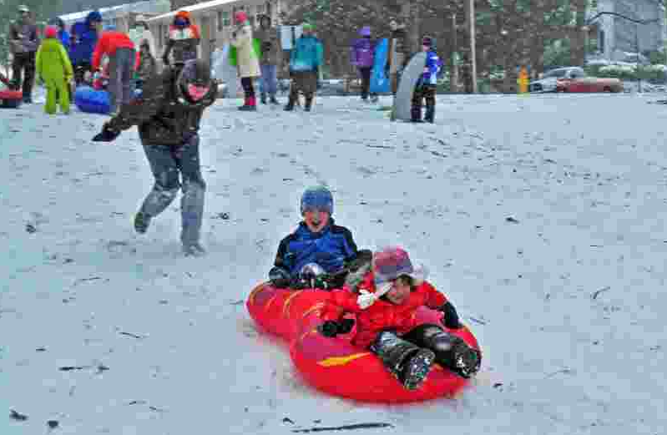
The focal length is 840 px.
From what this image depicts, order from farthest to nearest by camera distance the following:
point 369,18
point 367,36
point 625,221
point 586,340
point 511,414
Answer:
point 369,18 → point 367,36 → point 625,221 → point 586,340 → point 511,414

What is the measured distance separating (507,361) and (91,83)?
1172 cm

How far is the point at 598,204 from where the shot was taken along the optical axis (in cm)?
907

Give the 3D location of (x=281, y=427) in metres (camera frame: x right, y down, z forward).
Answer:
(-0.23, 0.95, 3.82)

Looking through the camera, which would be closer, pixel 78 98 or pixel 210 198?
pixel 210 198

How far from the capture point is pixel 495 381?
444 centimetres

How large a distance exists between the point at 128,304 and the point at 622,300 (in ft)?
11.2

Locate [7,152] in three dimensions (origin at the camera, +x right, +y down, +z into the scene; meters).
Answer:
(-3.91, -0.78, 10.28)

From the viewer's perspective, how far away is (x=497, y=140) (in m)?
12.6

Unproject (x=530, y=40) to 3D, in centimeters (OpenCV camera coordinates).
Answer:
(693, -623, 2925)

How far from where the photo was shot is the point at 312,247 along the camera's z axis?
548 cm

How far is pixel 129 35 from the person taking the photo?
13.9 m

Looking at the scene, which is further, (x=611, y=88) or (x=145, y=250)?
(x=611, y=88)

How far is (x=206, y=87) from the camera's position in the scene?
245 inches

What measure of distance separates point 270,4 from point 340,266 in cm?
3059

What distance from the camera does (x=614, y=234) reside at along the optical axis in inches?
312

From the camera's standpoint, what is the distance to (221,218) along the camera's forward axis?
26.4 ft

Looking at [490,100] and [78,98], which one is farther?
[490,100]

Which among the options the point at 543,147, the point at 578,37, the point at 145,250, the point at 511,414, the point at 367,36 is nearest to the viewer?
the point at 511,414

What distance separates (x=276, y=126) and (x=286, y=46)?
7043 millimetres

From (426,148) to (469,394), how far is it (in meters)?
7.56

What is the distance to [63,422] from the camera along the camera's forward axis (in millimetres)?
3820

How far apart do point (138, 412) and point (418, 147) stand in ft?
26.6
